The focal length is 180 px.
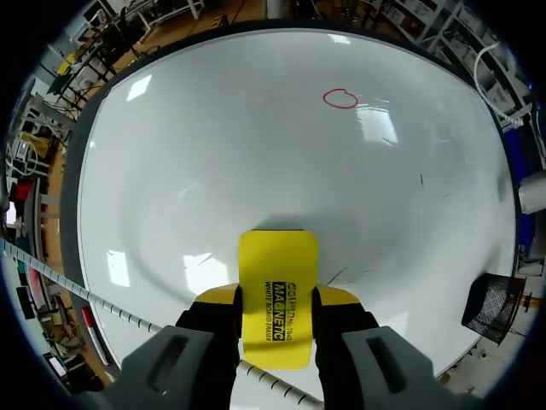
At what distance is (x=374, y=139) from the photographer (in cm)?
13.9

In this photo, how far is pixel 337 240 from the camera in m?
0.132

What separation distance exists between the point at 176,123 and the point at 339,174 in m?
0.164

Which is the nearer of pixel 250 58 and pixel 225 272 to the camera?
pixel 225 272

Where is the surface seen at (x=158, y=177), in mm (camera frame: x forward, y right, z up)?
(142, -113, 30)

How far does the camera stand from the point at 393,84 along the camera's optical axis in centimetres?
14.5

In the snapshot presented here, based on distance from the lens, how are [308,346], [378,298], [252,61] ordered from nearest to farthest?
[308,346] → [378,298] → [252,61]

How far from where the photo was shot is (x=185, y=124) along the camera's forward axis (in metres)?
0.147

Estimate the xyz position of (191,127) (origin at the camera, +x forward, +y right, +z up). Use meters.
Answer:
(0.146, -0.082, 0.078)

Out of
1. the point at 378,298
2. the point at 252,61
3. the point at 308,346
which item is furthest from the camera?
the point at 252,61

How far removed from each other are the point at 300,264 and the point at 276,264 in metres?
0.014

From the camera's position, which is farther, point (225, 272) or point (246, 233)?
point (225, 272)

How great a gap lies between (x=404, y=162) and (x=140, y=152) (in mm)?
271

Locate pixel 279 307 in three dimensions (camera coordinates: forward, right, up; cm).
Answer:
(9.4, 0.1, -5.7)

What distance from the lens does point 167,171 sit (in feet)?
0.467

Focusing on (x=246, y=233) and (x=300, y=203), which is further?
(x=300, y=203)

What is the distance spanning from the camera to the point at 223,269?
0.133 metres

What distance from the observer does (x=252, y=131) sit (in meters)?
0.143

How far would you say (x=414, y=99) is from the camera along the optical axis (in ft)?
0.469

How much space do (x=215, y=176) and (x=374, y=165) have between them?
0.136 metres

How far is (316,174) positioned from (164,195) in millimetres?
135

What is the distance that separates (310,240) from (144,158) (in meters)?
0.178

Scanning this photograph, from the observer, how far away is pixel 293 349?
0.291 ft
